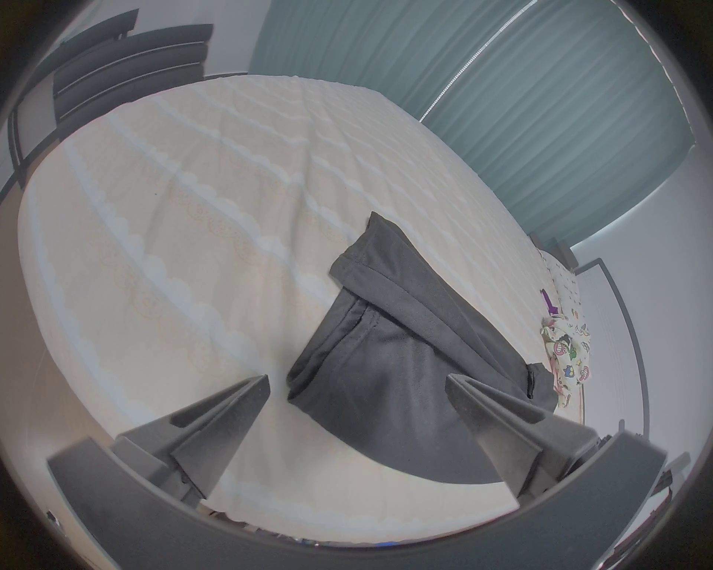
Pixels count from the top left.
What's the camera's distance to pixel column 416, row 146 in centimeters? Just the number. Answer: 48.9
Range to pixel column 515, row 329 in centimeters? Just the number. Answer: 31.6
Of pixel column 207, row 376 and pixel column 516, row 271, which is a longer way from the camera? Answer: pixel column 516, row 271
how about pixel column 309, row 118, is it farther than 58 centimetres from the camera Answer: No
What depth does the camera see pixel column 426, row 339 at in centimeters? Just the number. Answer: 17.2
